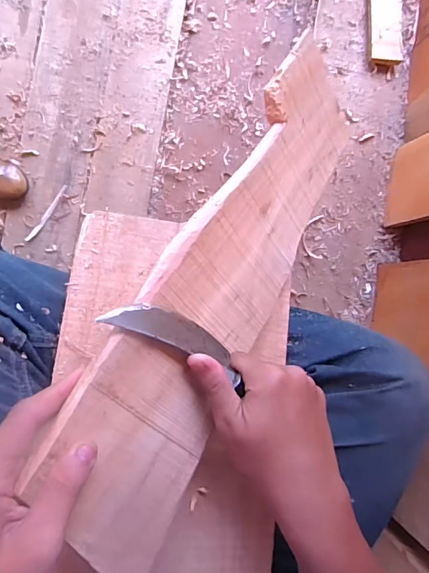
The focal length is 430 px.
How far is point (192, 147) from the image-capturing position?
590 mm

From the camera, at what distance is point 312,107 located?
16.51 inches

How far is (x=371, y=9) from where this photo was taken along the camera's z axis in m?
0.614

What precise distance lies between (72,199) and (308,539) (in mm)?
465

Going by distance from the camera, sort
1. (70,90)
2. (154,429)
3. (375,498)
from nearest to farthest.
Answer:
(154,429)
(375,498)
(70,90)

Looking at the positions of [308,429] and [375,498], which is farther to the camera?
[375,498]

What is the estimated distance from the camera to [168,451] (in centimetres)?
30.7

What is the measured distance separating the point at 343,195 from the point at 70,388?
0.487 meters

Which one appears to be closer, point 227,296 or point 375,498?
point 227,296

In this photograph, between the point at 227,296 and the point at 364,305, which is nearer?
the point at 227,296

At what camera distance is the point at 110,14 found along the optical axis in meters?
0.571

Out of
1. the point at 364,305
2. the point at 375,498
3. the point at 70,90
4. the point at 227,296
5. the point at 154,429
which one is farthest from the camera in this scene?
the point at 364,305

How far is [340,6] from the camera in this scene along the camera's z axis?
2.030 ft

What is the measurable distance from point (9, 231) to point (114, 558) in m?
0.416

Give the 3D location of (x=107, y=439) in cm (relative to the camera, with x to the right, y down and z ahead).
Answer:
(-6.6, 9.5, 27.0)

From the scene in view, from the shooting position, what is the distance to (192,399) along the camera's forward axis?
0.320 m

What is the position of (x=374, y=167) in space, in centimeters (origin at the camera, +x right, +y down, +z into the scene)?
(23.0, -17.2, 62.6)

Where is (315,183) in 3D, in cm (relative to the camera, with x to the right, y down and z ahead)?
(10.1, -10.4, 43.6)

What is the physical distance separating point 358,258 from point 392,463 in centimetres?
30.9

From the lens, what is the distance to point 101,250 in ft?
1.230

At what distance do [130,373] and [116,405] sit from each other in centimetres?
2.1

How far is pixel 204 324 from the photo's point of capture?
1.074 feet

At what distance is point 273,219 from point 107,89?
33.8cm
